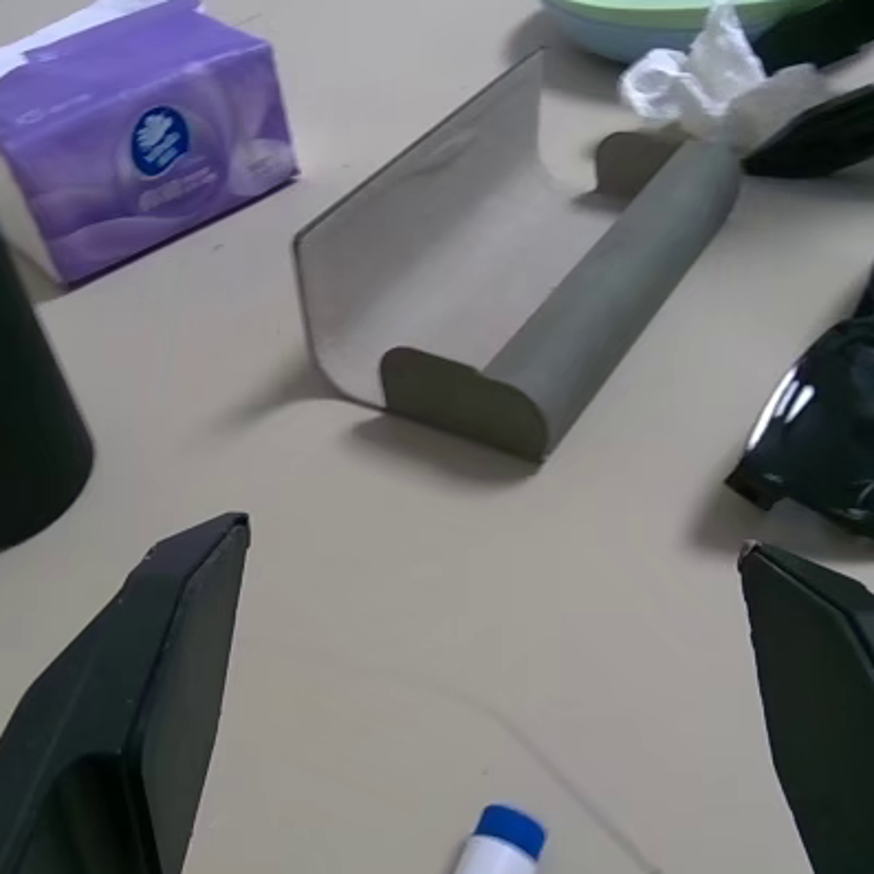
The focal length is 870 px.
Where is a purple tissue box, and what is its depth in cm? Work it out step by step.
Position in the image: (137, 141)
Endpoints: (88, 30), (177, 234)
Size in pixels = sqrt((177 - 88)^2 + (234 - 30)^2) = 223 px
True size: about 8.7 cm
Distance = focal length * true size / size in pixels = 870 * 8.7 / 223 = 33.9 cm
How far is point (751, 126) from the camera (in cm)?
34.6
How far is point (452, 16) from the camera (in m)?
0.522
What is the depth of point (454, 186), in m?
0.314
